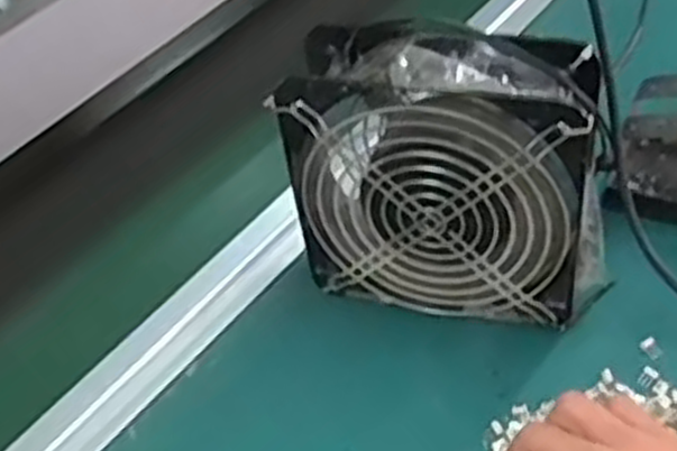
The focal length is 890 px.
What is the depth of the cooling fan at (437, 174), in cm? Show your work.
Edge pixels: (266, 101), (600, 101)
Real size ≈ 17.3 cm
Size in the image = 600 - 266 = 334 px
Depth = focal length · real size / size in the image = 890 · 17.3 / 334 = 46.1 cm
